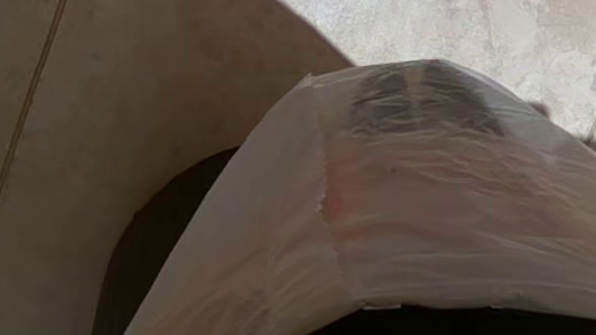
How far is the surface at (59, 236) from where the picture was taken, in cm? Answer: about 38.7cm
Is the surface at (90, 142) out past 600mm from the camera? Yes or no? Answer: no
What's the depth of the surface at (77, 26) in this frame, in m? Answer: about 0.361m
